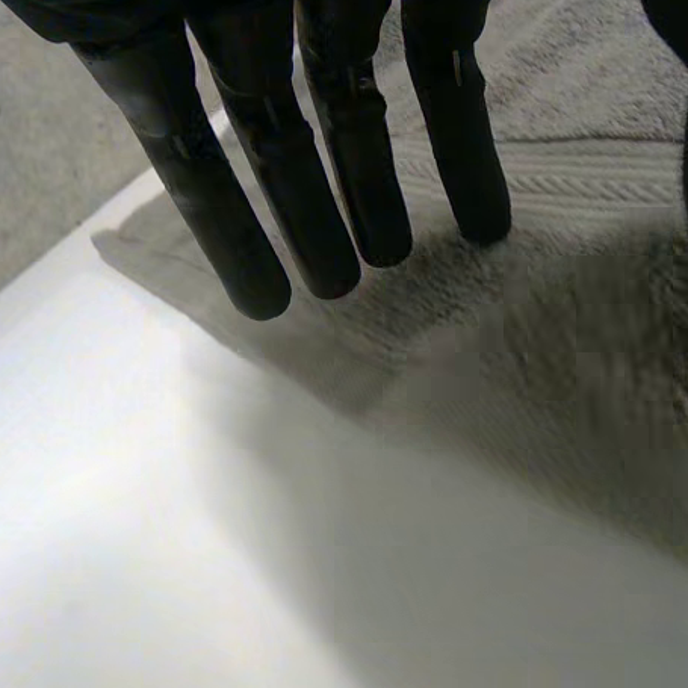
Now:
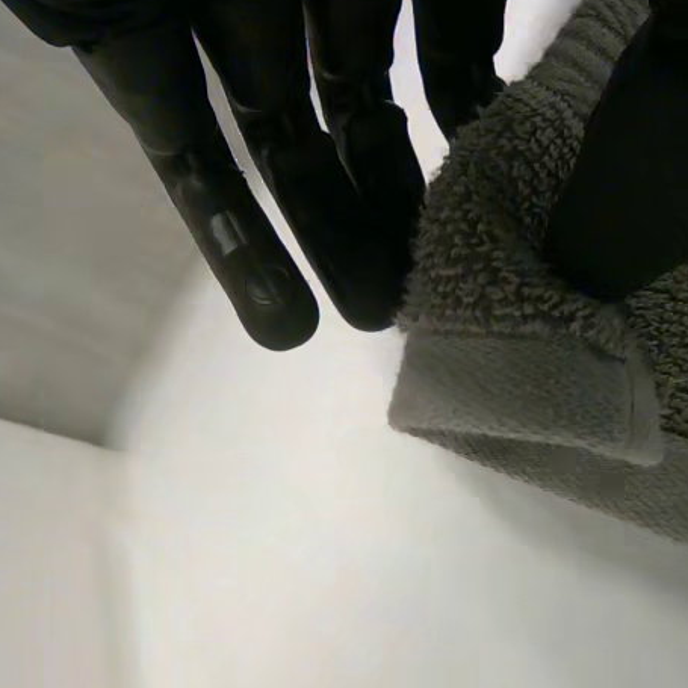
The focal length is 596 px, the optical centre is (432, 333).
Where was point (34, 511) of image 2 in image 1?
out of view
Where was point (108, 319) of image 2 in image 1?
out of view
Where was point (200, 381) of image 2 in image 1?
out of view
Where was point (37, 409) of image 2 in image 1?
out of view
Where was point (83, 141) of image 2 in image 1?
out of view
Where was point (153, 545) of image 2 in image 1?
out of view
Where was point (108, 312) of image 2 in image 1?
out of view
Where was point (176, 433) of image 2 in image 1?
out of view
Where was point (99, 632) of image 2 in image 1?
out of view
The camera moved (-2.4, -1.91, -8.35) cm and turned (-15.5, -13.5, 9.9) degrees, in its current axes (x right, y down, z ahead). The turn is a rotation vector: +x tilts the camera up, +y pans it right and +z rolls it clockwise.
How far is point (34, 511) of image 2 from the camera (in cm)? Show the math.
Match in image 1: out of view, so can't triangulate
Depth by eye ≈ 46.3 cm
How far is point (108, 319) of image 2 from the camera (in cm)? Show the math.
Match in image 1: out of view, so can't triangulate
Depth by eye ≈ 59.7 cm
